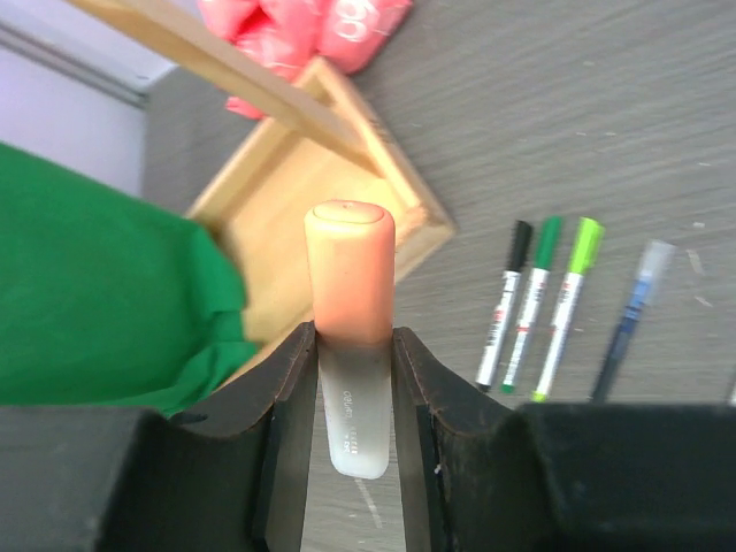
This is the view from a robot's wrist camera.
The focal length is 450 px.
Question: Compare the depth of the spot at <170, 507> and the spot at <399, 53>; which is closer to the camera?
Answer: spot at <170, 507>

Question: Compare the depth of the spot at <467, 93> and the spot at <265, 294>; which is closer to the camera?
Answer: spot at <467, 93>

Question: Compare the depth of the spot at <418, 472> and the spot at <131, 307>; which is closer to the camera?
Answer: spot at <418, 472>

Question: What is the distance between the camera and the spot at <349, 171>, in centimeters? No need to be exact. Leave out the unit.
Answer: 48

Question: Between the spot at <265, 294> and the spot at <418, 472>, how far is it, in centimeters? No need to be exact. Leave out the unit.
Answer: 47

